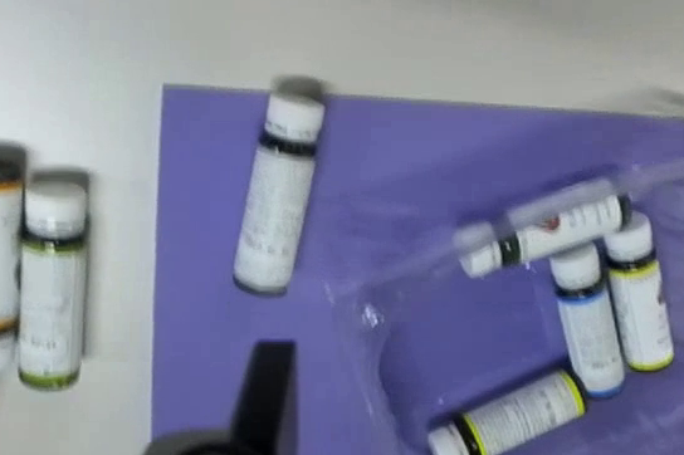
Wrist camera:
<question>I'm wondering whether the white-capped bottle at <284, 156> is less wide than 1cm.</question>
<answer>no</answer>
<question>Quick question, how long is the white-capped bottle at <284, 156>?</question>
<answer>9.2cm</answer>
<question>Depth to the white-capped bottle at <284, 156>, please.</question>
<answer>36.6cm</answer>
